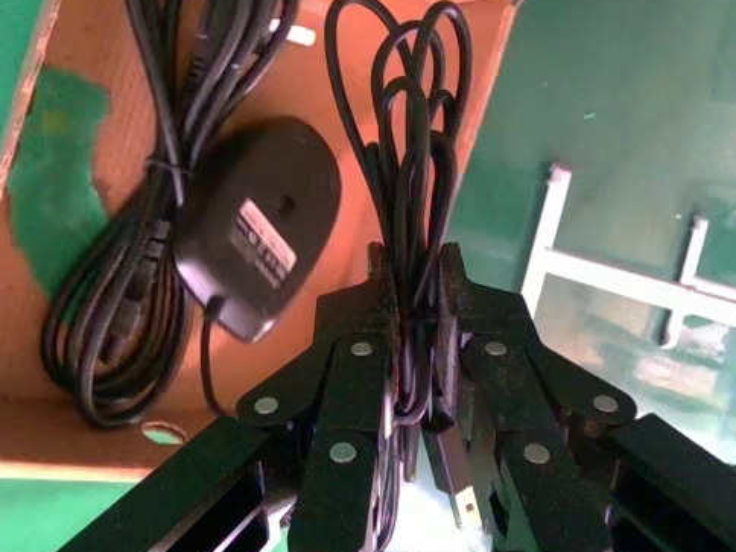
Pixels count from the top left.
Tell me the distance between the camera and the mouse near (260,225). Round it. ~27 cm
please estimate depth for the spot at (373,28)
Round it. ~31 cm
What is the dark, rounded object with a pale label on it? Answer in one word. Mouse
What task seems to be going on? The gripper seems to be picking up or putting down a bundled black cable at an open box.
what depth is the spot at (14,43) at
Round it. ~23 cm
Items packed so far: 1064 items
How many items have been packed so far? So far, 1064 items have been packed.
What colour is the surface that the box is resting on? Green
